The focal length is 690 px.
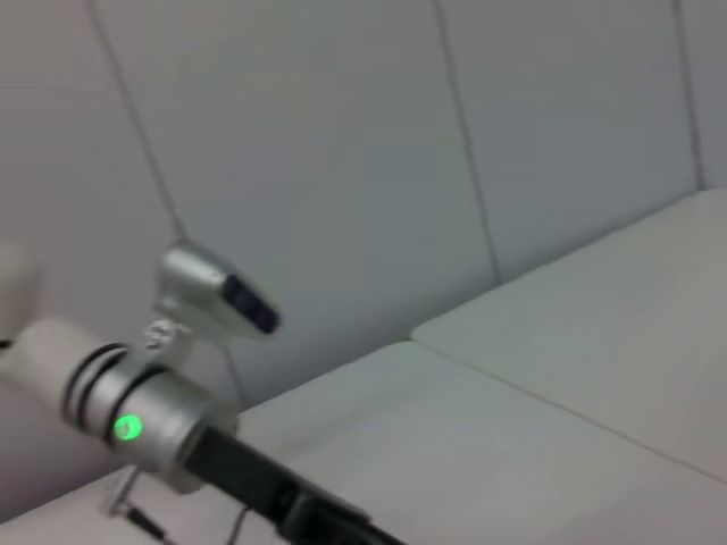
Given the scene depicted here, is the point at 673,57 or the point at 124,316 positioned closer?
the point at 124,316

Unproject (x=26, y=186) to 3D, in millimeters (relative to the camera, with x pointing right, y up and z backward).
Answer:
(-349, 89, -706)

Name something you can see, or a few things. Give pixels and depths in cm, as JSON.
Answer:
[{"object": "pale wall", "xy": [342, 136], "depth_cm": 83.9}]

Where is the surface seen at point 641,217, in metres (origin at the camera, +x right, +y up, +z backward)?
(0.420, 0.089, -1.075)

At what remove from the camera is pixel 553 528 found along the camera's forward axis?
492mm

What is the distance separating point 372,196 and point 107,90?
0.329 metres

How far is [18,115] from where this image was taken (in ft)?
2.257

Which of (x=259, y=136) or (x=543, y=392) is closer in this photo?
(x=543, y=392)

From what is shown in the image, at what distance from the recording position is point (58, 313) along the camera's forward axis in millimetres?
749

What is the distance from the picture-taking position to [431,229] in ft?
3.027

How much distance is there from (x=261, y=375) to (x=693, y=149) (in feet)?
2.459

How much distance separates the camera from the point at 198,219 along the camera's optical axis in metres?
0.789

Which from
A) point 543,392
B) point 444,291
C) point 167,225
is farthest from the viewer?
point 444,291

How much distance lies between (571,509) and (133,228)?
1.735ft

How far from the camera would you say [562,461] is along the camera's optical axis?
1.840 feet

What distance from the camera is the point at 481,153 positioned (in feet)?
3.044

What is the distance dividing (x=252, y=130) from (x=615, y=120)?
541 millimetres

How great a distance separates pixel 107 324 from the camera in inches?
30.47
